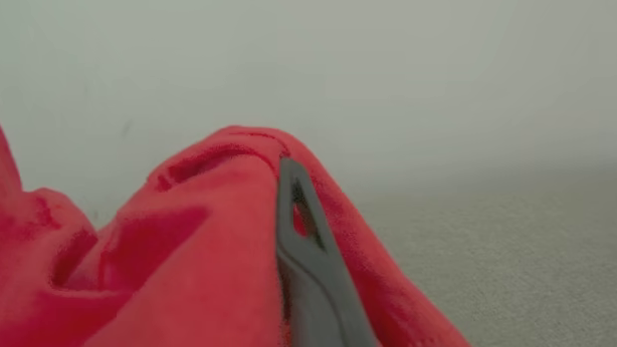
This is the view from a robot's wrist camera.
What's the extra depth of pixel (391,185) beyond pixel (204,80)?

4.9 in.

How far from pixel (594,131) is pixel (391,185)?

9.8 in.

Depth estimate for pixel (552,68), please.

20.1 in.

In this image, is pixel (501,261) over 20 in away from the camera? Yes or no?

No.

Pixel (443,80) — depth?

19.0 in.

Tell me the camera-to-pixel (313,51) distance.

16.8 in.

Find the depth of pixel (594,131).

22.8 in.

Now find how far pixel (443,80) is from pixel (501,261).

9.0 in.

